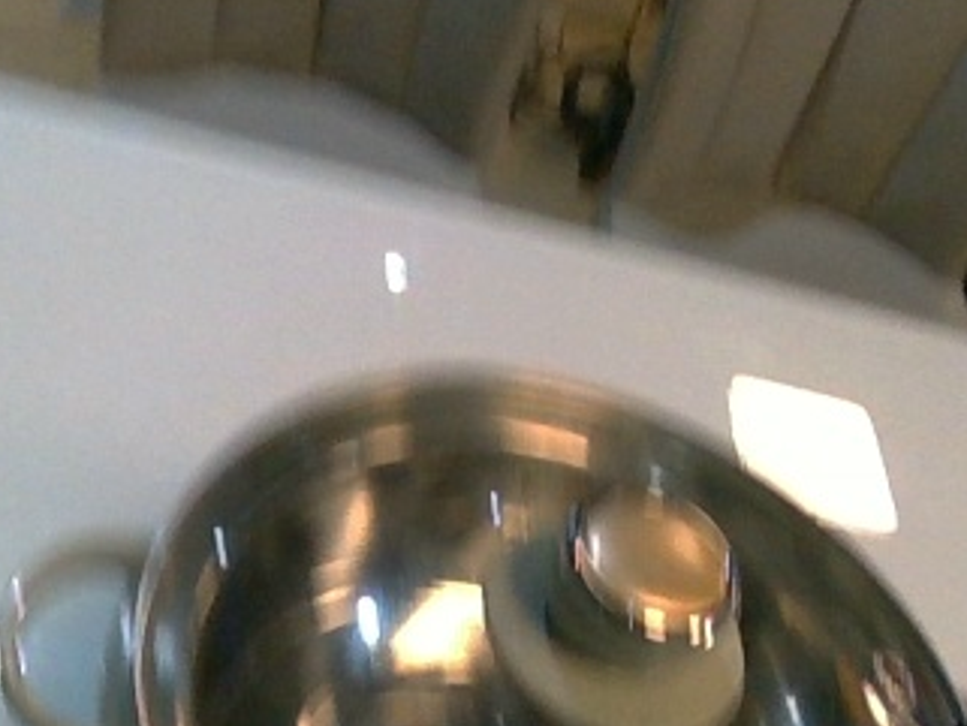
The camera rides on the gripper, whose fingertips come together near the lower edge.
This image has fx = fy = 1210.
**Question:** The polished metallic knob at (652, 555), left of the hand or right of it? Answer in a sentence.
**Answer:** Relative to my fingers, the polished metallic knob at (652, 555) is on my right.

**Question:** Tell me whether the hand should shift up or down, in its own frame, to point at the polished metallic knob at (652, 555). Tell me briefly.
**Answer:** It's down.

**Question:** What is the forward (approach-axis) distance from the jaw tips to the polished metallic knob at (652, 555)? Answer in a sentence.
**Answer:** Only counting the approach direction, the polished metallic knob at (652, 555) is forward of the fingertip plane by 16.3 centimeters.

